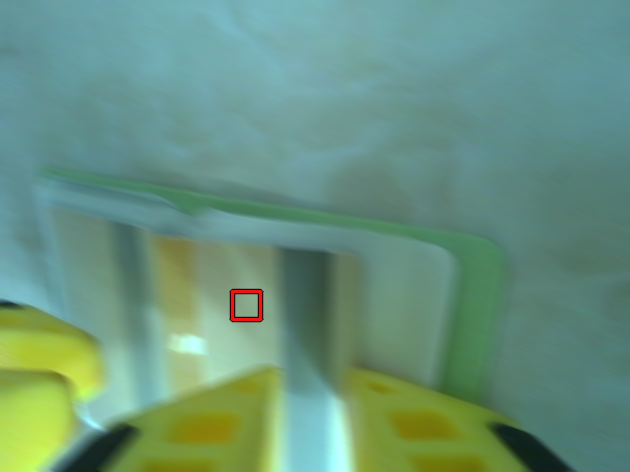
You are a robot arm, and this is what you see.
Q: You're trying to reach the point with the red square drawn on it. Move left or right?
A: left
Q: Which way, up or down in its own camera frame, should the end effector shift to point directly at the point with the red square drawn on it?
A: up
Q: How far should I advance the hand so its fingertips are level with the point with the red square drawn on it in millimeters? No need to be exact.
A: 13
